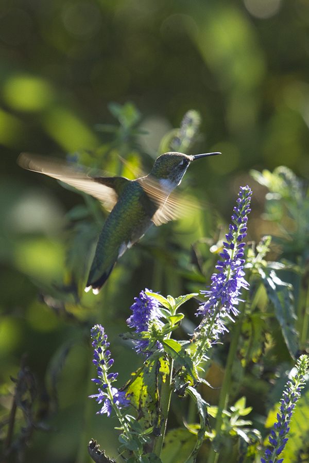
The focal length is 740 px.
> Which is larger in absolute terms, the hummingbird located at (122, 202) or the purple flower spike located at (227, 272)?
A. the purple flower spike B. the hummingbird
B. the hummingbird
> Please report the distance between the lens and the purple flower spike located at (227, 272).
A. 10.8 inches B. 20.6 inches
A. 10.8 inches
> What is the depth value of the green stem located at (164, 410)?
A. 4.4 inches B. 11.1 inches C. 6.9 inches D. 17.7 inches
B. 11.1 inches
